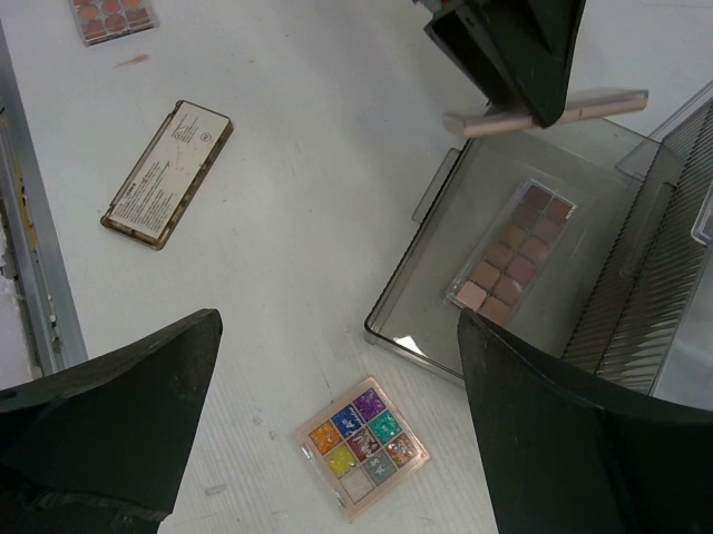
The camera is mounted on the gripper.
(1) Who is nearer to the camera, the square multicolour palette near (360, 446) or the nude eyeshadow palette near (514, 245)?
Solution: The square multicolour palette
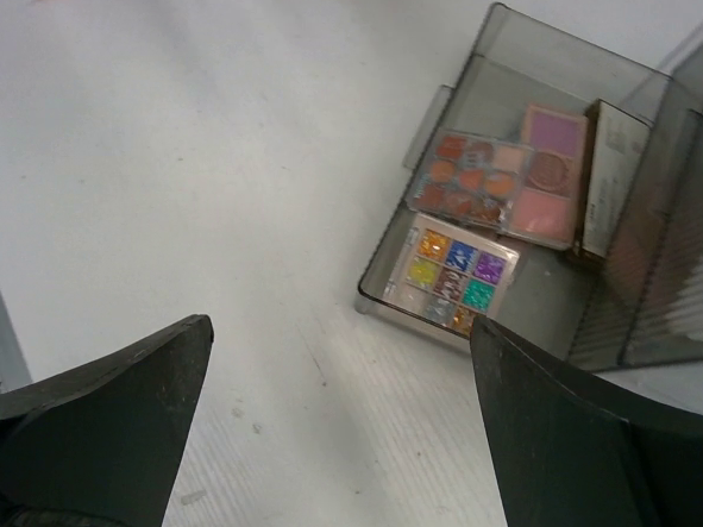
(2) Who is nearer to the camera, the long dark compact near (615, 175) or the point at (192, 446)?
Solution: The point at (192, 446)
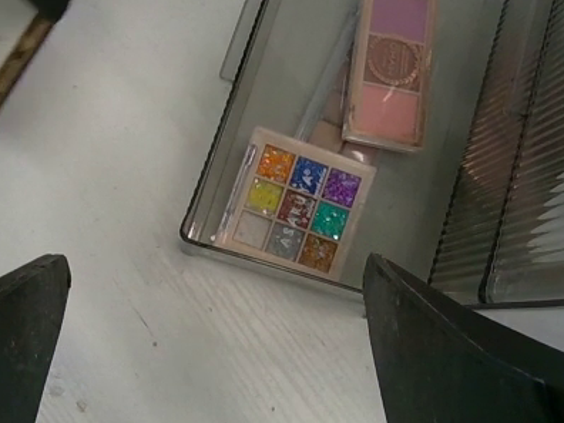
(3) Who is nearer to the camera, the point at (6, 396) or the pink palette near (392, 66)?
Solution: The point at (6, 396)
